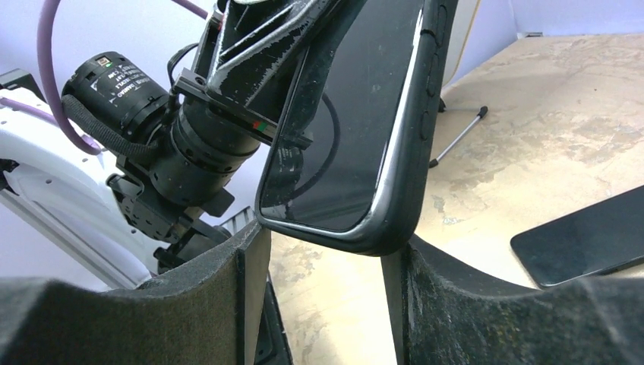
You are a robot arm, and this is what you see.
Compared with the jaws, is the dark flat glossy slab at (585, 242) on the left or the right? right
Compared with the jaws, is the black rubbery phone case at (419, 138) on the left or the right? right
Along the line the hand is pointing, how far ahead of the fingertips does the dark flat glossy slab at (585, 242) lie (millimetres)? 66
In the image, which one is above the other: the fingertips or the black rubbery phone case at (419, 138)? the black rubbery phone case at (419, 138)
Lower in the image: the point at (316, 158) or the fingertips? the fingertips
